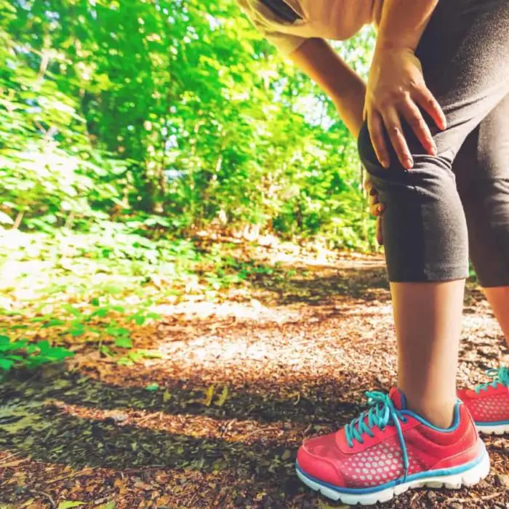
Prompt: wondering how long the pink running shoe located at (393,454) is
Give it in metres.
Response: 0.260 metres

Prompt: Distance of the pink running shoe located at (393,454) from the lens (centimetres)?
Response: 63.3 centimetres

